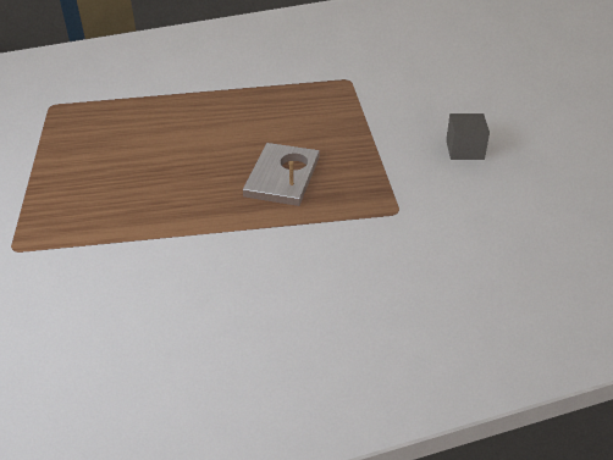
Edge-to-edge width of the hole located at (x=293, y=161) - 3 cm
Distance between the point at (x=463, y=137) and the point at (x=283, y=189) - 22 cm
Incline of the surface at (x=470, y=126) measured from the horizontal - 1°
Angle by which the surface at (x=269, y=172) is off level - 0°
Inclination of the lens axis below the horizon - 43°
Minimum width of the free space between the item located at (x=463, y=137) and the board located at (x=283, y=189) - 16 cm
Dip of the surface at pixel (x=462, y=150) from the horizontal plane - 90°
